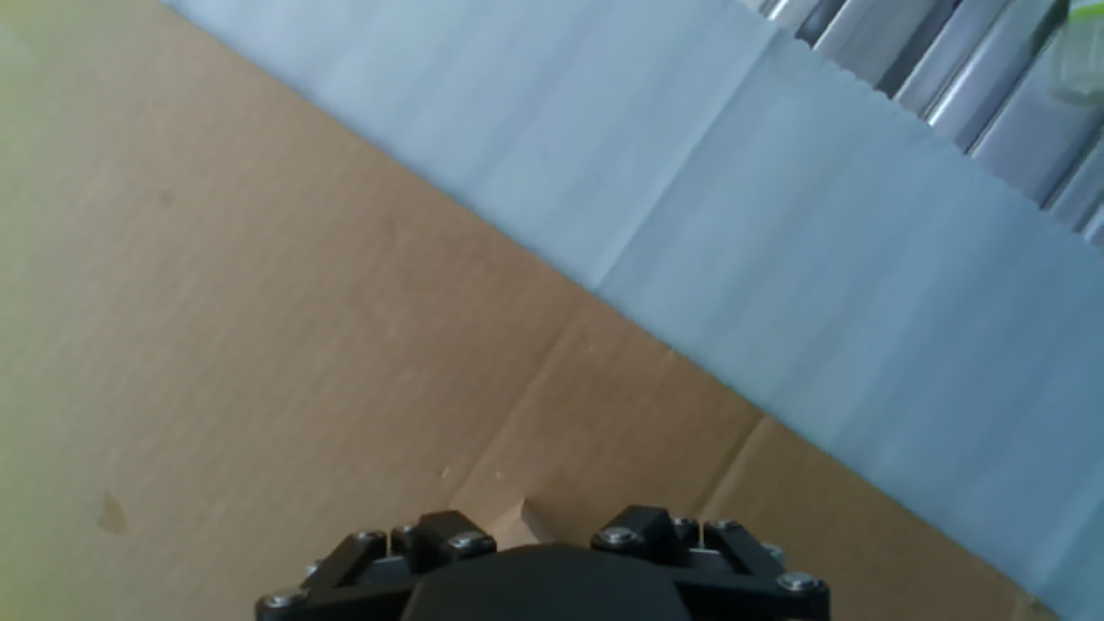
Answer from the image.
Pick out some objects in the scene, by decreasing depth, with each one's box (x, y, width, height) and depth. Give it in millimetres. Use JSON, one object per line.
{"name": "light blue paper towel", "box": [171, 0, 933, 619], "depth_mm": 324}
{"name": "brown cardboard sheet", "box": [0, 0, 1045, 621], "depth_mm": 319}

